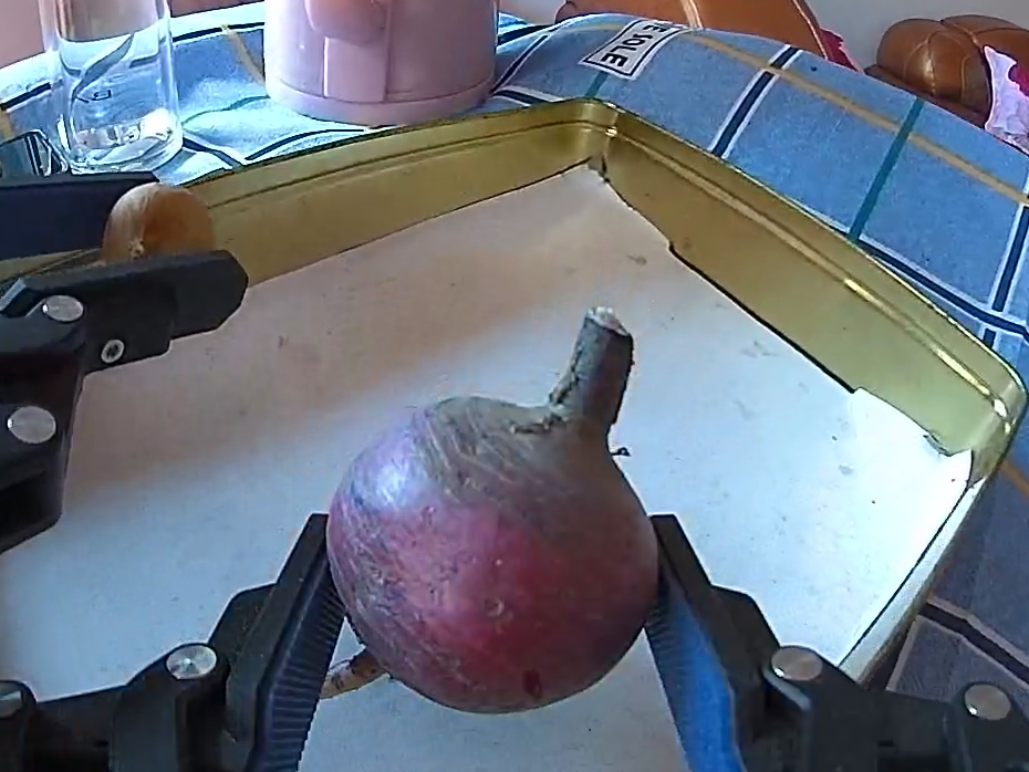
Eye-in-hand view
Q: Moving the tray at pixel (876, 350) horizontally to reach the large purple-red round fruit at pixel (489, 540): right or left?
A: left
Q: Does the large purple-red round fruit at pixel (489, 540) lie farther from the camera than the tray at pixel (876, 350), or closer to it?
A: closer
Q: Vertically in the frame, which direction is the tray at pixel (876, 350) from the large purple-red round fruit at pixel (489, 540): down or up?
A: up
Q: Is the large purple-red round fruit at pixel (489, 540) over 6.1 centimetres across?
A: No
